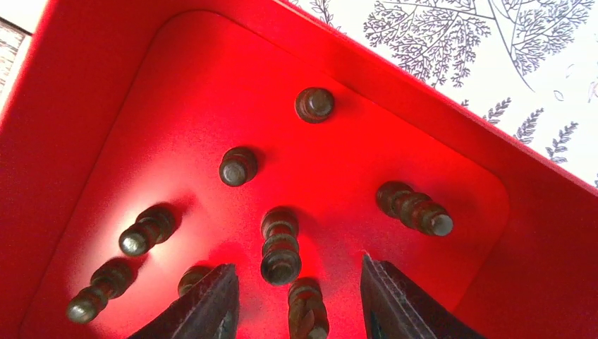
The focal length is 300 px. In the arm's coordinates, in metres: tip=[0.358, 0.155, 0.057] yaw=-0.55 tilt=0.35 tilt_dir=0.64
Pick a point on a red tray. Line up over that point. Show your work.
Red tray: at (161, 82)
Spot straight below the gripper: (305, 277)
Offset right in the picture ~ -0.055 m
Offset up in the picture ~ 0.068 m
Picture right, in the arm's axes = (cos(yaw), sin(yaw)) = (cos(-0.55), sin(-0.55)) = (0.853, -0.523)
Picture up, in the arm's axes = (-sin(yaw), cos(yaw)) = (0.523, 0.853)
Move = offset right * picture right + offset up * picture up = -0.055 * (0.853, -0.523) + 0.068 * (0.523, 0.853) = (-0.011, 0.087) m
New position = tip + move = (0.358, 0.155) + (-0.011, 0.087) = (0.347, 0.242) m
Length of the move = sqrt((-0.011)**2 + 0.087**2) = 0.088 m
Lined up already (within 0.02 m)? 0.088 >= 0.02, so no
